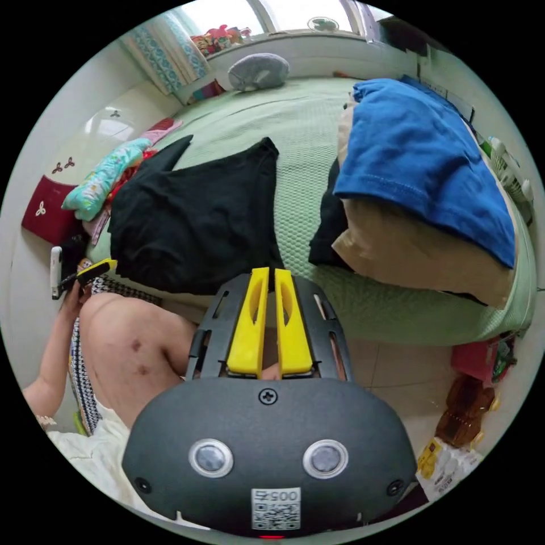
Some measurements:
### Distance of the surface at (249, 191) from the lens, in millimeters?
Close to 259 millimeters.

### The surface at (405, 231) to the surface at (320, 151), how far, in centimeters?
roughly 25.9 centimeters

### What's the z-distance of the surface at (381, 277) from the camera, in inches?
It's 5.3 inches away.

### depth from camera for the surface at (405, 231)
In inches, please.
4.5 inches or so.

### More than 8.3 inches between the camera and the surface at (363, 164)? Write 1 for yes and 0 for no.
0

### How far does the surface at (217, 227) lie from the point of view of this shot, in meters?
Roughly 0.263 meters.

